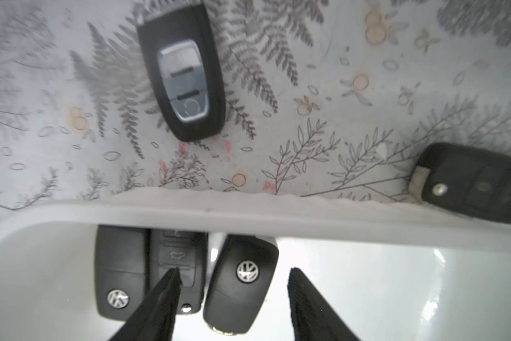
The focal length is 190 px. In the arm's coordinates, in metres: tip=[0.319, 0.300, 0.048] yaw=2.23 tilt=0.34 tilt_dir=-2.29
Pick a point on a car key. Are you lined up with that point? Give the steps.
Car key: pixel (241, 283)
Spot straight below the gripper: (236, 261)
Error right in the picture ≈ 0.004 m
Error up in the picture ≈ -0.013 m
Picture right, in the arm's axes = (cos(yaw), sin(yaw)) = (cos(2.23), sin(2.23)) = (-0.612, 0.790)
Picture up, in the arm's axes = (-sin(yaw), cos(yaw)) = (-0.790, -0.612)
Move = error right × picture right + error up × picture up = 0.004 × (-0.612, 0.790) + (-0.013) × (-0.790, -0.612) = (0.008, 0.011) m
Target = tip + move = (0.319, 0.300) + (0.008, 0.011) = (0.327, 0.311) m
Length of the move = √(0.008² + 0.011²) = 0.014 m
Lined up (within 0.02 m)? 0.014 < 0.02, so yes
